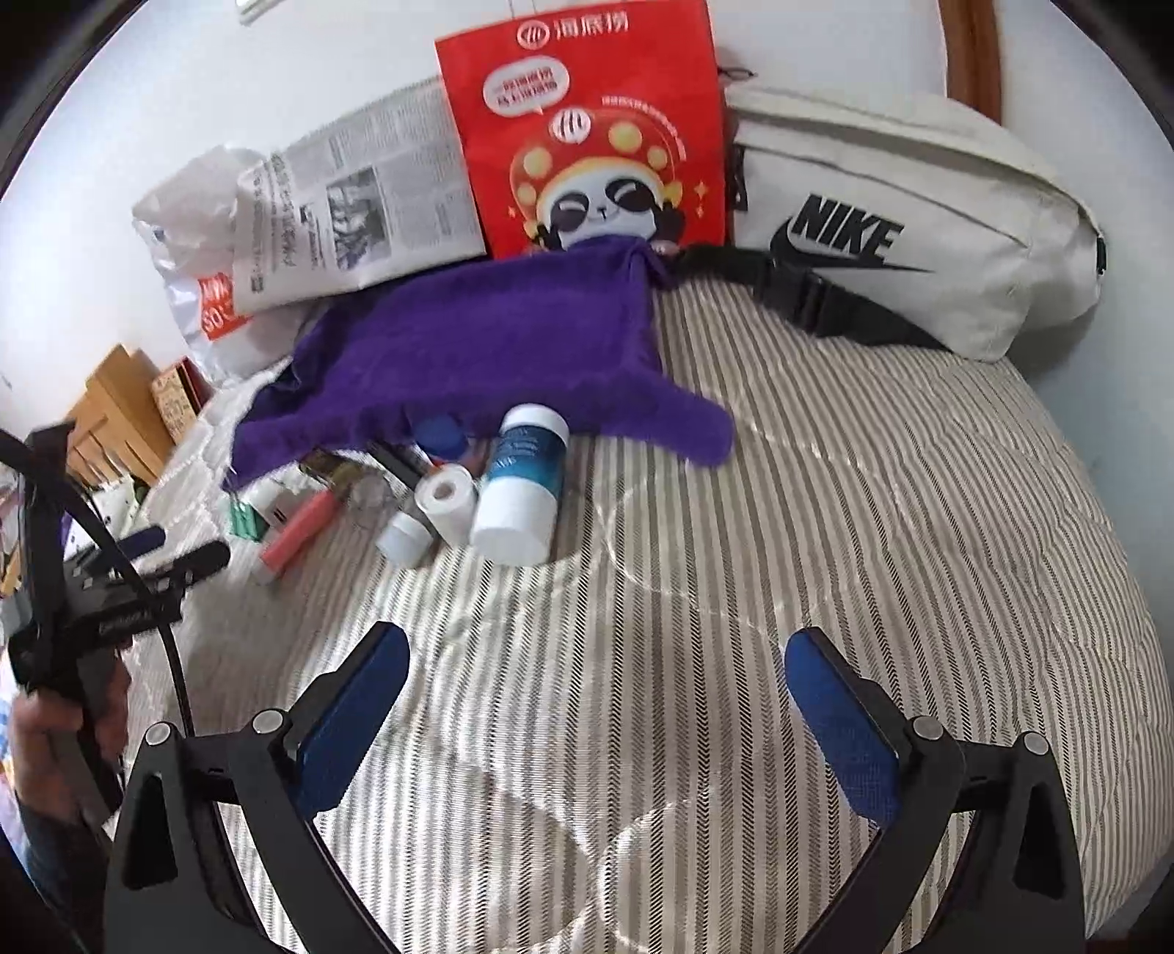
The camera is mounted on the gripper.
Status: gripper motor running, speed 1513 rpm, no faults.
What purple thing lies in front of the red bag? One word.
Towel
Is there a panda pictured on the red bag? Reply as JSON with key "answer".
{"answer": "yes"}
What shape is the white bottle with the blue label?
A cylinder
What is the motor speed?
1513 rpm
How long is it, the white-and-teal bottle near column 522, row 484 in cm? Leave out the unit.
8.2
